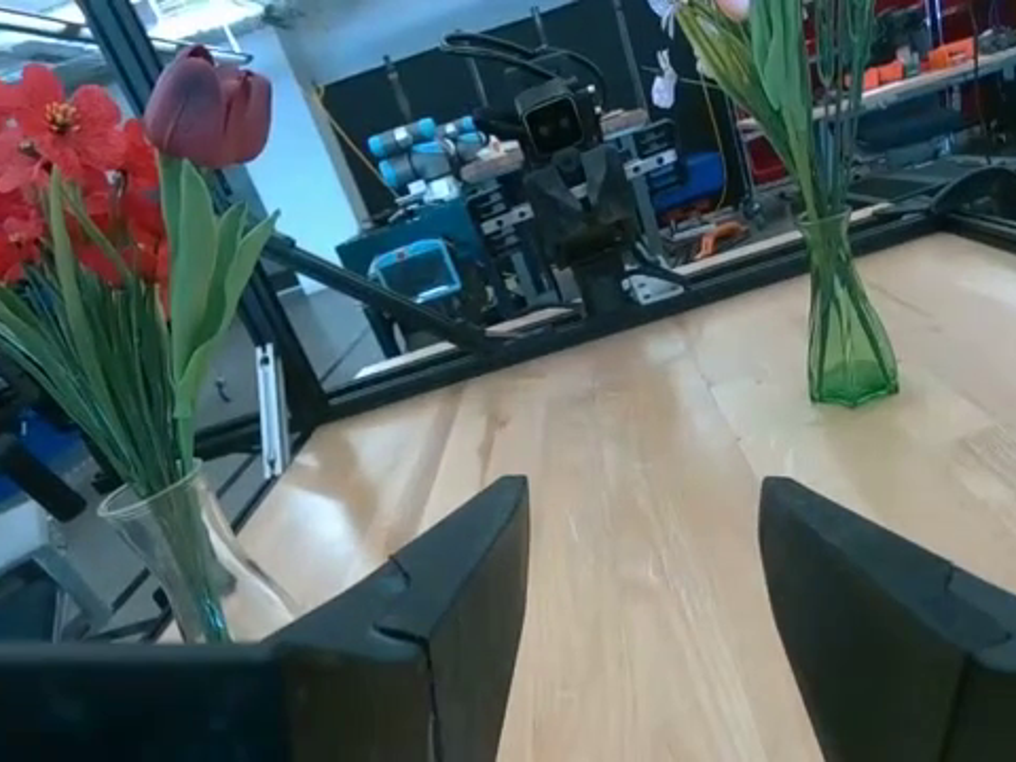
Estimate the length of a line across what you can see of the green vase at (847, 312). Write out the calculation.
True size ≈ 13.2 cm
Edges: (840, 213), (855, 405)
Apparent size = √((855 − 840)² + (405 − 213)²) = 193 px
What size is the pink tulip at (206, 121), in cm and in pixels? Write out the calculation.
True size ≈ 4.4 cm
Edges: (188, 157), (233, 68)
Apparent size = √((233 − 188)² + (157 − 68)²) = 100 px
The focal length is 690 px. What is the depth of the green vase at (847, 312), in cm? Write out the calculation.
Distance = focal length × true size / apparent size = 690 × 13.2 / 193 = 47.2 cm
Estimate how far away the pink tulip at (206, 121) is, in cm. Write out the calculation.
Distance = focal length × true size / apparent size = 690 × 4.4 / 100 = 30.4 cm
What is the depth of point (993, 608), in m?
0.066
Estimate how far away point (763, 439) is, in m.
0.470
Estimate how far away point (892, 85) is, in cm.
334.7
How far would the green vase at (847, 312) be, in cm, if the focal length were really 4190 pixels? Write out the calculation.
Distance = focal length × true size / apparent size = 4190 × 13.2 / 193 = 286.6 cm
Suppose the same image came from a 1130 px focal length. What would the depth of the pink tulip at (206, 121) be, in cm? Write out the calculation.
Distance = focal length × true size / apparent size = 1130 × 4.4 / 100 = 49.7 cm
